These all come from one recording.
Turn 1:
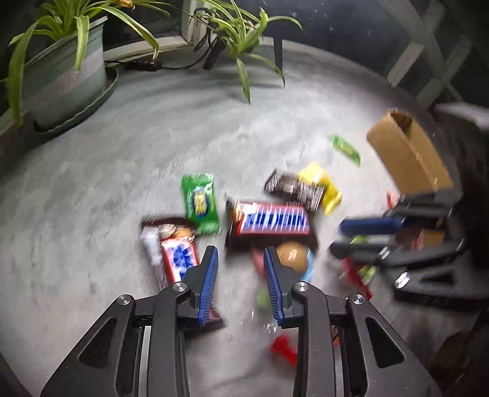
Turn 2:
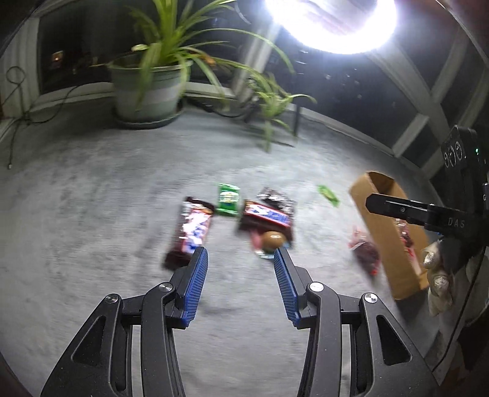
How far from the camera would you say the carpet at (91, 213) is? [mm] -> 172 mm.
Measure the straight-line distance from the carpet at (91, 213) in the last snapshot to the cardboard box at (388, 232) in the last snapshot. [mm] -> 444 mm.
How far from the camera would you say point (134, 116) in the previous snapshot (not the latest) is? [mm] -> 168 mm.
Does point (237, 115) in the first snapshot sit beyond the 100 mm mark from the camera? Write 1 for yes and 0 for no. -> 1
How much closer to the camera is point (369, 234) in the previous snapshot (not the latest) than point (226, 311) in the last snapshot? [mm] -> 26 mm.
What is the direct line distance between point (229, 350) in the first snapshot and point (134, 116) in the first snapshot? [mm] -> 237 mm.
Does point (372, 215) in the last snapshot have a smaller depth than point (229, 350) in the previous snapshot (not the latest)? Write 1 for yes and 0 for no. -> 0
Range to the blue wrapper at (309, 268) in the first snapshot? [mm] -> 131 mm.
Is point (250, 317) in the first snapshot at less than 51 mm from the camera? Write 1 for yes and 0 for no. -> 0
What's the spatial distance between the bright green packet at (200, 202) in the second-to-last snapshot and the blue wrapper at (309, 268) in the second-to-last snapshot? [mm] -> 97 mm.
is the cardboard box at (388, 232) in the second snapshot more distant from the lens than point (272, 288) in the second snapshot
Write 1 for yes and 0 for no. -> 1
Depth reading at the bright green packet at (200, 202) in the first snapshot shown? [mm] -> 140 mm.
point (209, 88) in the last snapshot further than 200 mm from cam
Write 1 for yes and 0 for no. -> 1
